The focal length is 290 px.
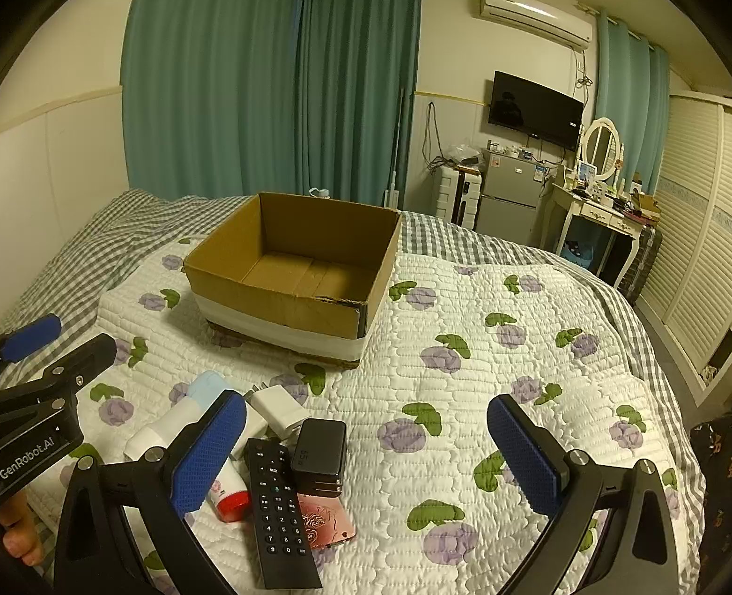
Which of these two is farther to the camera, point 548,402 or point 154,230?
point 154,230

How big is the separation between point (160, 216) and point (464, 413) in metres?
0.753

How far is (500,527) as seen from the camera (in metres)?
0.168

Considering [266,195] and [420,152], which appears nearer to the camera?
[266,195]

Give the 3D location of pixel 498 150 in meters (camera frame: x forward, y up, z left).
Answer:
(1.596, 0.984, -0.868)

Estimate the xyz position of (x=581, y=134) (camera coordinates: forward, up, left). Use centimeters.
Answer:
(142.9, 123.0, -157.8)

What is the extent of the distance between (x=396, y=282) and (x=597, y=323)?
322 millimetres

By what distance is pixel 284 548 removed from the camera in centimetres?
14.0

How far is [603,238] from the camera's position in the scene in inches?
69.03

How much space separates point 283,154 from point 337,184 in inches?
21.00

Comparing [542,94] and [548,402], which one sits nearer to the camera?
[548,402]

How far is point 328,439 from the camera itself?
8.99 inches

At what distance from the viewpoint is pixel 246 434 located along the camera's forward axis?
23.4 centimetres

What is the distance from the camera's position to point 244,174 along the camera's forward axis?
155.2cm

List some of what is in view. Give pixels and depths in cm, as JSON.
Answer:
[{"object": "black charger block", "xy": [320, 457], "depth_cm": 20.9}, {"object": "floral quilt", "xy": [462, 417], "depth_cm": 27.2}, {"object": "pink card", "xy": [327, 522], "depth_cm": 17.9}, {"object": "black remote", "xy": [280, 510], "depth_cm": 17.3}, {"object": "white charger", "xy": [280, 410], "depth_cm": 25.9}]

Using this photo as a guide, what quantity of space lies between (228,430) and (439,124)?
2253 mm

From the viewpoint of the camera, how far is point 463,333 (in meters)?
0.366

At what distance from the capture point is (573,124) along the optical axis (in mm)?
1429
